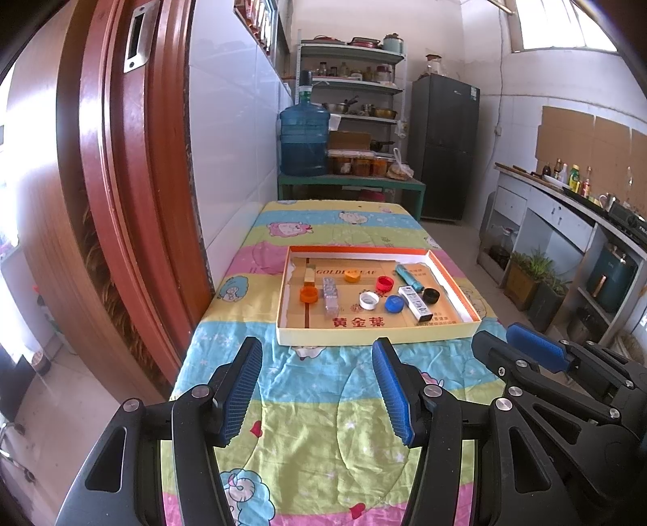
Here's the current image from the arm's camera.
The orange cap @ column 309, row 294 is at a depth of 403 mm.
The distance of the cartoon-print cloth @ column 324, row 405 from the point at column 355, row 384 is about 47 mm.
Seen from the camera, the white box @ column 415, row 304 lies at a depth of 378 mm.
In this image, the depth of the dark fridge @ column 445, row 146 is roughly 1874 mm.
